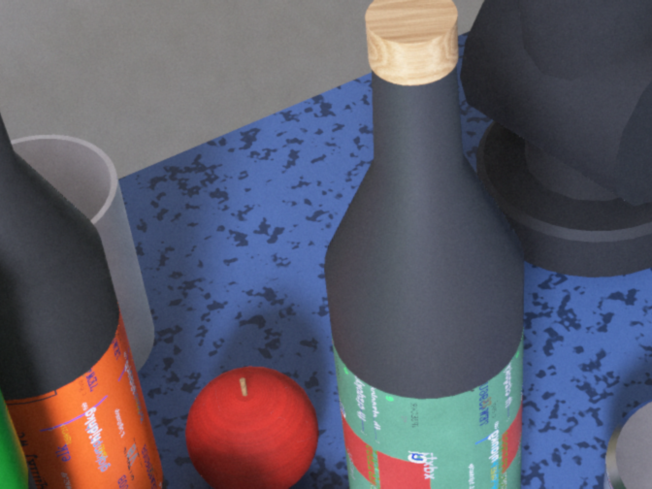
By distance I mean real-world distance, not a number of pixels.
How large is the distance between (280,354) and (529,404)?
0.132 metres

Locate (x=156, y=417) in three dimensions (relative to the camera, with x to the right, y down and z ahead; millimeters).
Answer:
(-86, 88, 768)

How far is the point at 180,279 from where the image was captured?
83.5 cm

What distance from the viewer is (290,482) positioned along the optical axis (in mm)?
706

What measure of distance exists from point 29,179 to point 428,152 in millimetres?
150

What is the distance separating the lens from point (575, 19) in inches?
28.05

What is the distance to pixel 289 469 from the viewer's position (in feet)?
2.289

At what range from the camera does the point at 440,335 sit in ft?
1.789

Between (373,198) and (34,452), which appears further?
(34,452)

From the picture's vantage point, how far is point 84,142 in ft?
2.470

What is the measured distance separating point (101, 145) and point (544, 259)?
1.579 metres

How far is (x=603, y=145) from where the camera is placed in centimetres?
73.8

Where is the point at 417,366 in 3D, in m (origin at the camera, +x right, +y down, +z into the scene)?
(0.034, 0.045, 0.557)

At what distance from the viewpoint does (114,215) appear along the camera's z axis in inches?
28.60

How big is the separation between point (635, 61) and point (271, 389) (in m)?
0.236

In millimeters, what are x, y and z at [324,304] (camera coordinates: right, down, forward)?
(-1, 32, 813)

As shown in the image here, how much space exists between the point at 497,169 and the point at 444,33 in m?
0.349

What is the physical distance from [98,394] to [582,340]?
28.4cm

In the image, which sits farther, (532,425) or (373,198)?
(532,425)

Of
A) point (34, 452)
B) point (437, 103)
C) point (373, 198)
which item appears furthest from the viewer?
point (34, 452)

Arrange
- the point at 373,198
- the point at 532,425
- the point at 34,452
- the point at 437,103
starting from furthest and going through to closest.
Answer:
1. the point at 532,425
2. the point at 34,452
3. the point at 373,198
4. the point at 437,103

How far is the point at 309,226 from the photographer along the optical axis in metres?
0.856

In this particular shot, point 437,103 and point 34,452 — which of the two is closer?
point 437,103
